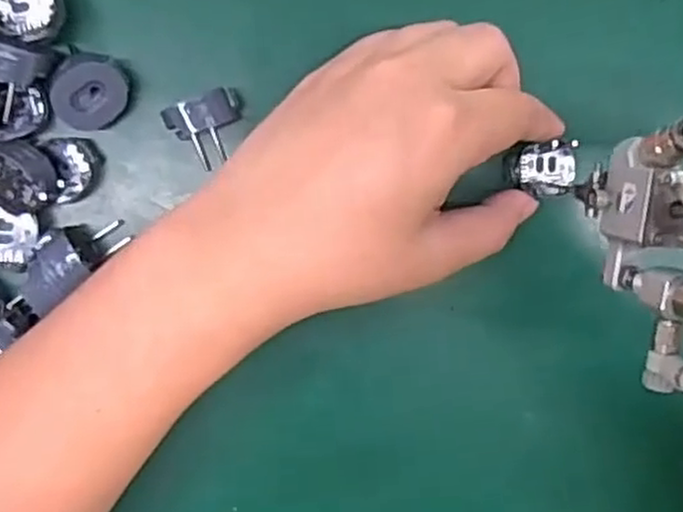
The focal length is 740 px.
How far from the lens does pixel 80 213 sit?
310 millimetres

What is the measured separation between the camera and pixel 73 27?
29.7 centimetres

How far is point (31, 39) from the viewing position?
10.93 inches

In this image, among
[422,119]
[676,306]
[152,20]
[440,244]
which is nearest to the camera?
[676,306]

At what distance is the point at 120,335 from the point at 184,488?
10.7cm

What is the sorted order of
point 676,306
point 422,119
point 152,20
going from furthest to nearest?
point 152,20, point 422,119, point 676,306

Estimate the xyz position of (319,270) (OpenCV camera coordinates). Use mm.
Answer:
(-8, 5, 250)

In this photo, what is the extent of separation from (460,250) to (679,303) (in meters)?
0.083

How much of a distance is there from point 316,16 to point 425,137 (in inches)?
3.76

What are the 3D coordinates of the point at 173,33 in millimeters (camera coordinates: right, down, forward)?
(-68, -91, 302)

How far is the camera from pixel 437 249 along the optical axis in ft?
0.892

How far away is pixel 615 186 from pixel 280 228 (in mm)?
111

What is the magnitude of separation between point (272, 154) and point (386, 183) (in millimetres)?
42

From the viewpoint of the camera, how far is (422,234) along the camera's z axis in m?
0.265

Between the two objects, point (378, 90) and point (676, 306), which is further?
point (378, 90)

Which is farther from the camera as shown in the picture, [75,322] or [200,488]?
[200,488]

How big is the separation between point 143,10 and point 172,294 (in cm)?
12.7

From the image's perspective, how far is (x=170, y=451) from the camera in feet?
1.053

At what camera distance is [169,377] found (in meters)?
0.255

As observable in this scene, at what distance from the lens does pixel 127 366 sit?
249mm

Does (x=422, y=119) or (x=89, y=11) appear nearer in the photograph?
(x=422, y=119)

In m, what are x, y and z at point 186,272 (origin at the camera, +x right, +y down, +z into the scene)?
(-0.051, 0.005, 0.245)

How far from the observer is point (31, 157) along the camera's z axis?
28.5 cm
